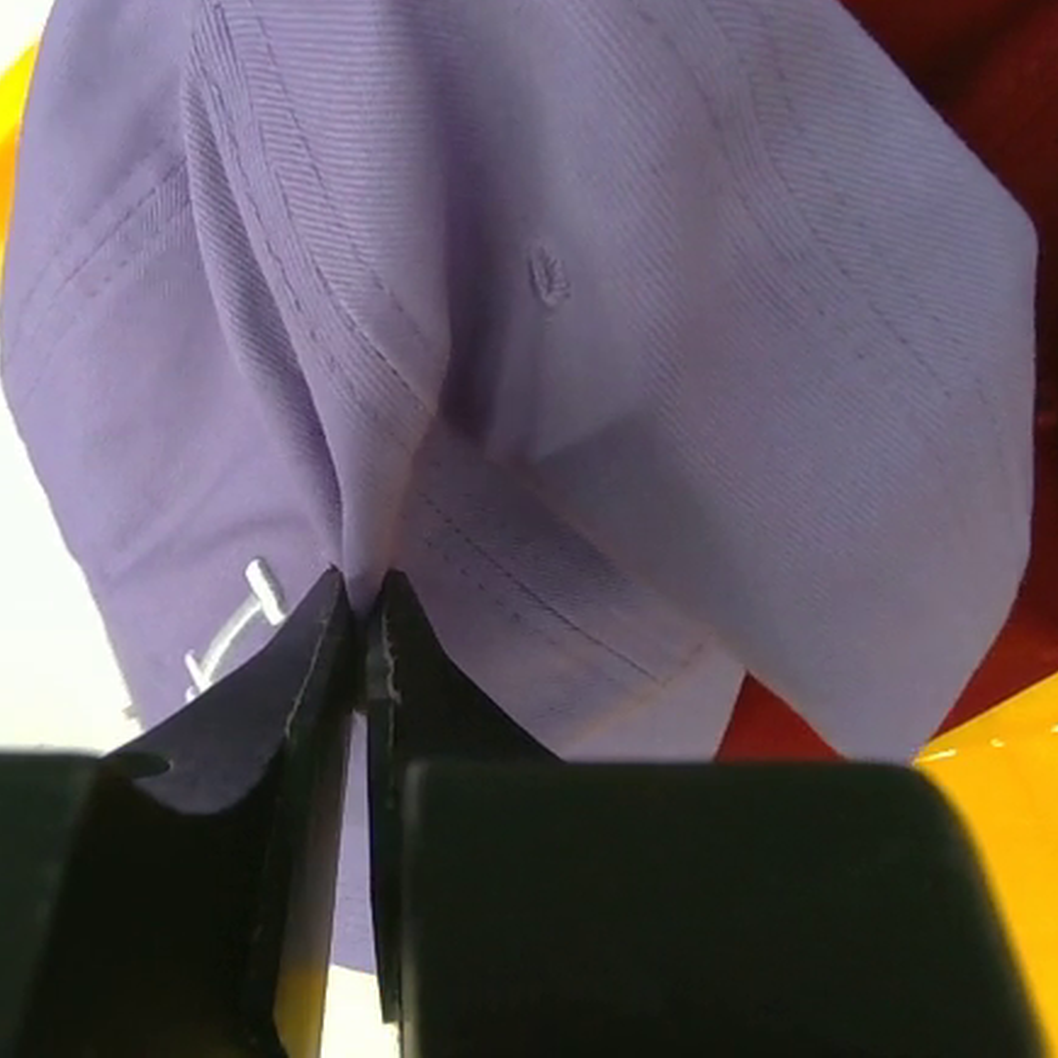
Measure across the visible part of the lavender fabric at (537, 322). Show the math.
True size: about 16.6 cm
Endpoints: (1, 313), (1029, 331)
Size in the image = sqrt((1029 - 1)^2 + (331 - 313)^2) = 1028 px
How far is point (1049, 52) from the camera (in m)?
0.115
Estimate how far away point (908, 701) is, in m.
0.139
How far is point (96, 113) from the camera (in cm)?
15.4
